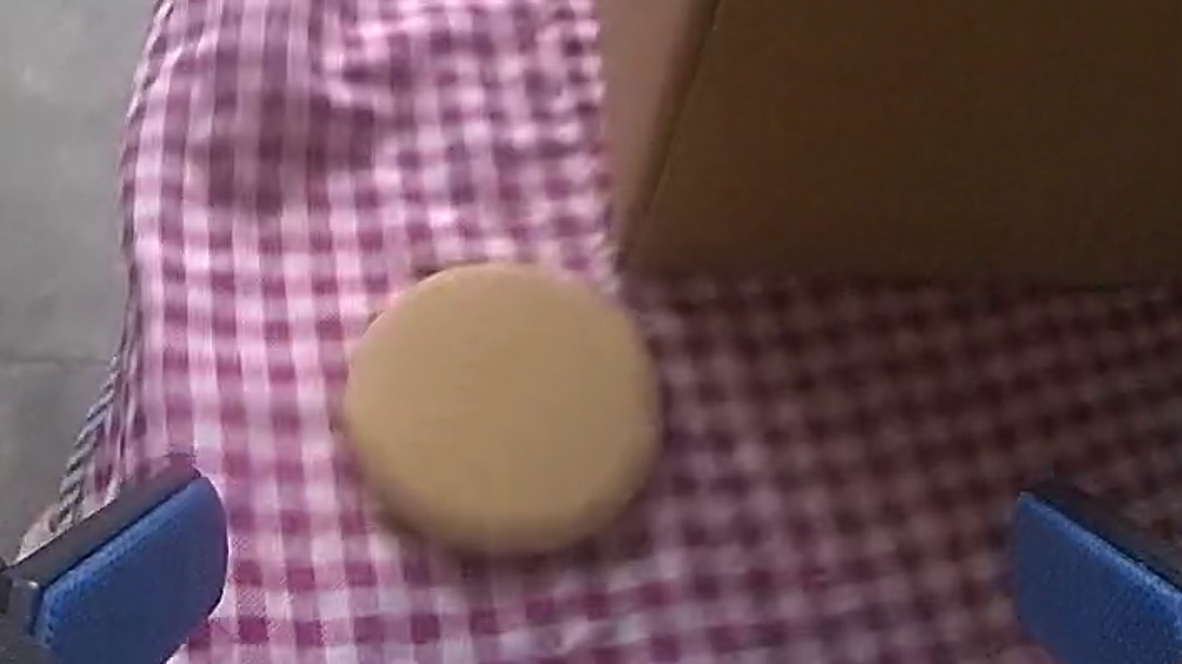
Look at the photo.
width of the round beige puff in scene: 2 inches
the round beige puff camera depth: 7 inches
point-to-point distance the cardboard box @ (x=942, y=2)–the round beige puff @ (x=497, y=394): 3 inches
